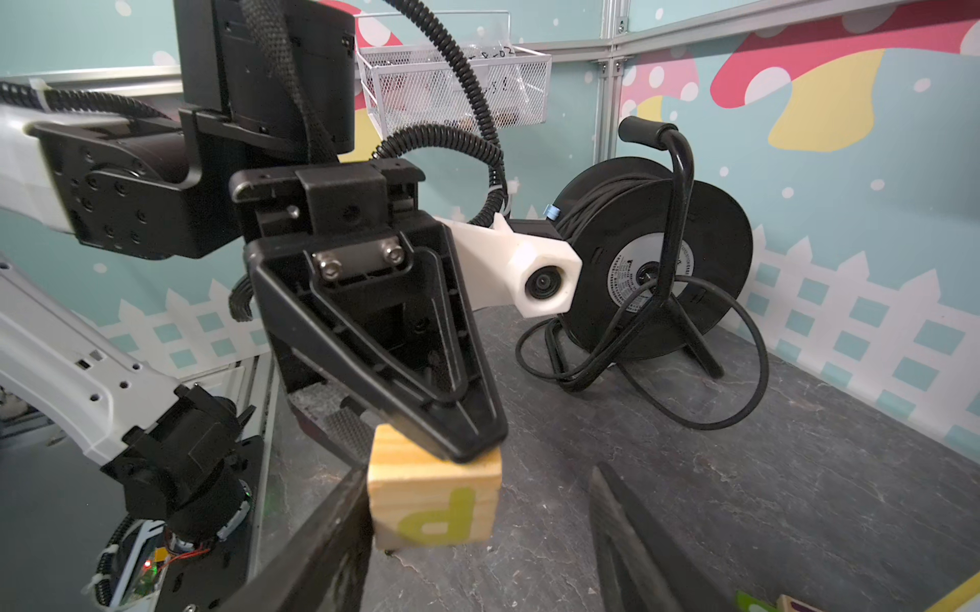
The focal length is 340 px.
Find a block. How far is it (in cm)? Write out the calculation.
Position in the image: (434, 498)
Opposite edges: (367, 483), (496, 508)
Size in pixels = sqrt((496 - 367)^2 + (508 - 483)^2) = 131 px
Actual size ≈ 3.1 cm
Depth = focal length * actual size / size in pixels = 340 * 3.1 / 131 = 8.0 cm
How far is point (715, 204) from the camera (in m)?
0.38
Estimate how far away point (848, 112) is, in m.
0.42
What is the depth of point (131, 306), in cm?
52.5
